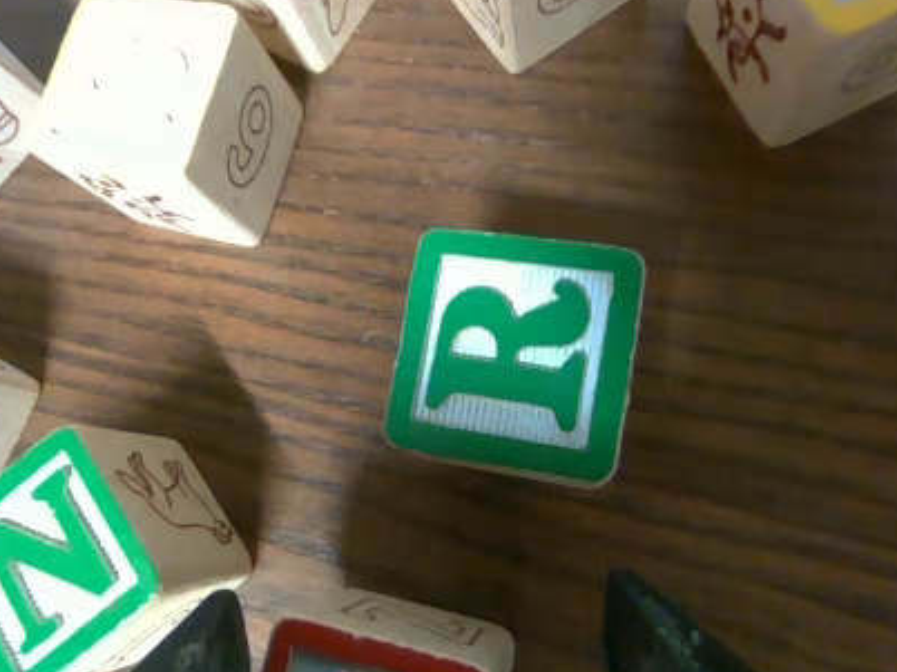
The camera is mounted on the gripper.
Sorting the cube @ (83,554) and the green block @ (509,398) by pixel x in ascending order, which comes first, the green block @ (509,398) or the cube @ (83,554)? the cube
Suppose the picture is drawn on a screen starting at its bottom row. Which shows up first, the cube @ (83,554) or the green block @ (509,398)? the cube
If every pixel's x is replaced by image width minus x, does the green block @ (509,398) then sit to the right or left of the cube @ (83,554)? left
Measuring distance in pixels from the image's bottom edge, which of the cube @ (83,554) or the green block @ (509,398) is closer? the cube
